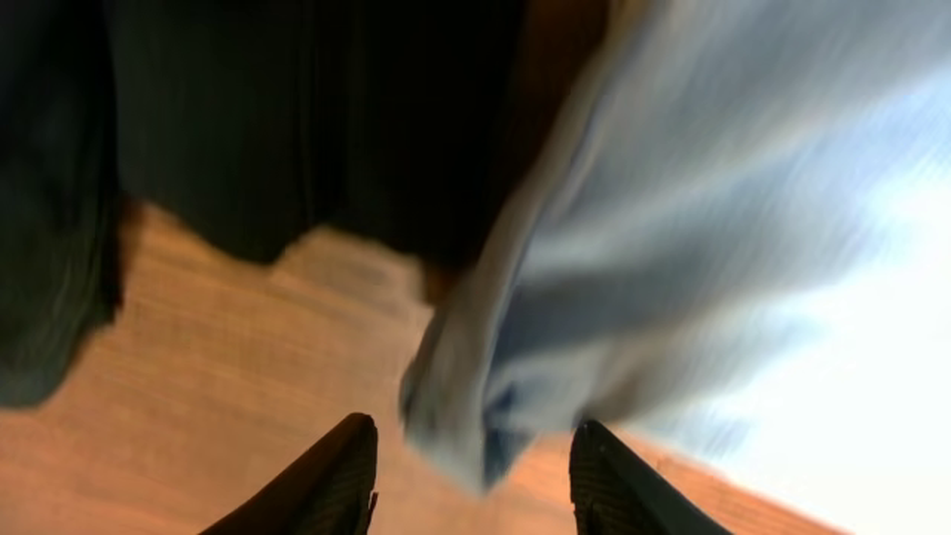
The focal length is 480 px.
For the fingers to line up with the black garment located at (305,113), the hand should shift 2.2 cm left.
